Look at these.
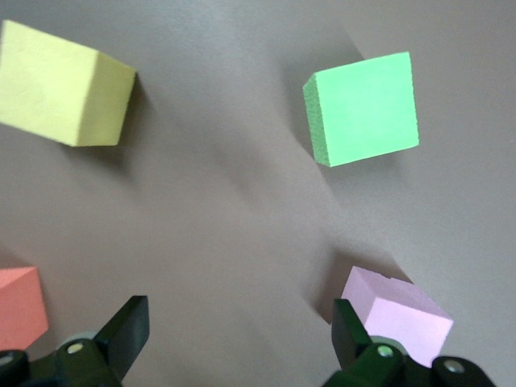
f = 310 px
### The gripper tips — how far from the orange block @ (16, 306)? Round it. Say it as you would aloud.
twenty-two centimetres

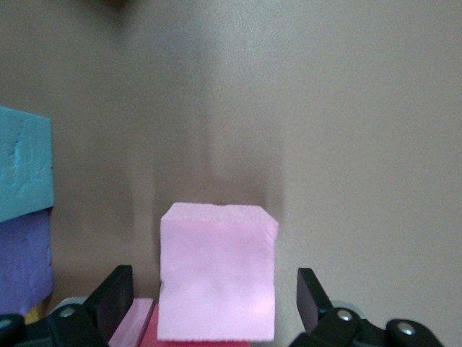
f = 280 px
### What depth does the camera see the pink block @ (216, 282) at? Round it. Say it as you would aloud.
thirteen centimetres

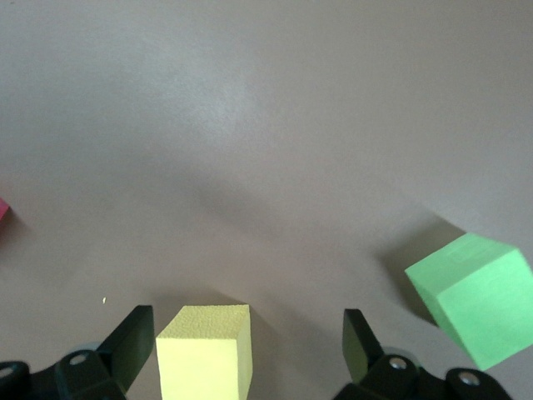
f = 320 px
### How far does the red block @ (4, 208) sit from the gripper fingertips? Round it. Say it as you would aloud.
twenty-eight centimetres

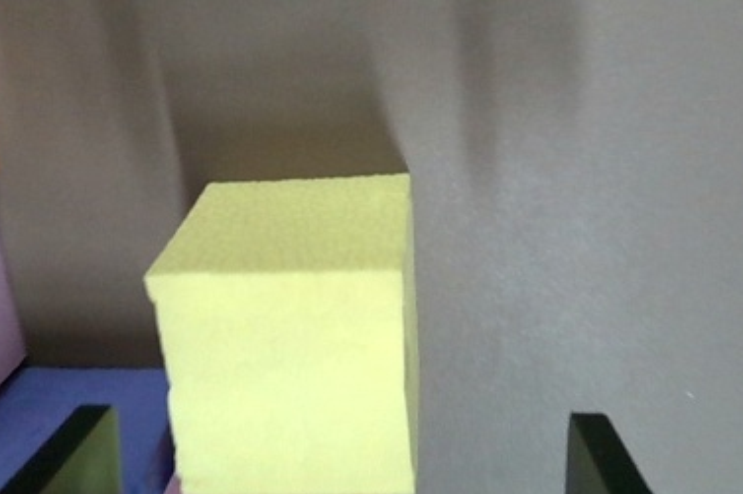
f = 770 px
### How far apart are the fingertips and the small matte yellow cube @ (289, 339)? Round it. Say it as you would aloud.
three centimetres

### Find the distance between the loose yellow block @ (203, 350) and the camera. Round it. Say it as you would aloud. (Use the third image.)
twenty-three centimetres

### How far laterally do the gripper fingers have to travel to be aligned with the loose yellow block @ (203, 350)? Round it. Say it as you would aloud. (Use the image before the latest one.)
left: four centimetres

